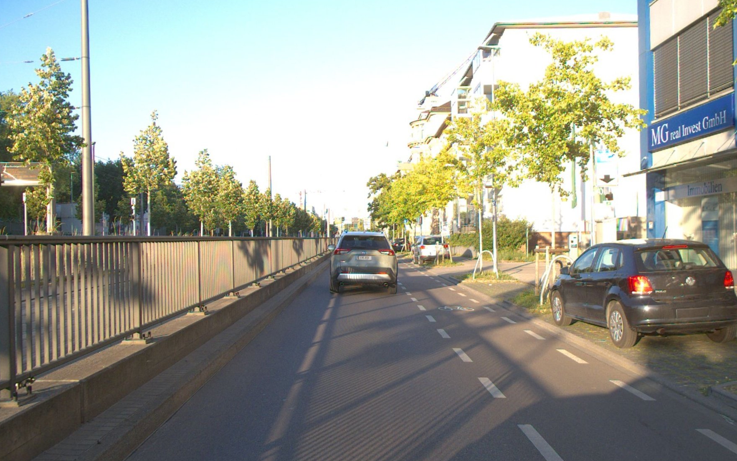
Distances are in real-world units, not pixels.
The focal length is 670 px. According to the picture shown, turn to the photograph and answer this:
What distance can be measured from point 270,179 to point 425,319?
6242cm

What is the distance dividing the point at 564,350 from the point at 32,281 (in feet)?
23.0

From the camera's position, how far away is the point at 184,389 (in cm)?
615

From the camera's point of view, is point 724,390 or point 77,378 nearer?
point 77,378

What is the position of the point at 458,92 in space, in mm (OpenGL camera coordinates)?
(7138, 10495, -53717)

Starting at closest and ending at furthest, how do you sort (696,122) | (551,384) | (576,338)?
(551,384) < (576,338) < (696,122)

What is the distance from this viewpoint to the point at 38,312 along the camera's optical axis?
4.56m

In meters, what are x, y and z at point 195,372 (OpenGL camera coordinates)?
(-1.75, -1.37, -6.84)

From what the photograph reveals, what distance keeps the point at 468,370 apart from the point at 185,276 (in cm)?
365

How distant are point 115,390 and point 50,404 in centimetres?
114

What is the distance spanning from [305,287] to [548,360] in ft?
37.6

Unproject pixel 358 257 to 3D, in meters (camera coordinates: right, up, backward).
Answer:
(-0.26, -0.67, -17.41)

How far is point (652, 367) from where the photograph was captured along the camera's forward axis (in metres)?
7.99

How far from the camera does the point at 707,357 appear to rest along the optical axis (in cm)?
838

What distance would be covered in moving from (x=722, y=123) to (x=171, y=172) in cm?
2211

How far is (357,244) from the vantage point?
17.5 meters

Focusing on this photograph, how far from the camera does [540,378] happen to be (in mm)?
7432

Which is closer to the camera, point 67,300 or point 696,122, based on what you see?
point 67,300

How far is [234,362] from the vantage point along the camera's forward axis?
805 cm

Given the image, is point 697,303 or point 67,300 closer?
point 67,300

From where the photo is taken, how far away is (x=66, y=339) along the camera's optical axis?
4.98 meters

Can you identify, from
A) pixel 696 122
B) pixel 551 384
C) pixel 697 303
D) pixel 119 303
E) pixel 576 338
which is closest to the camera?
pixel 119 303

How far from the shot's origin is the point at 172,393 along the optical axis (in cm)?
601
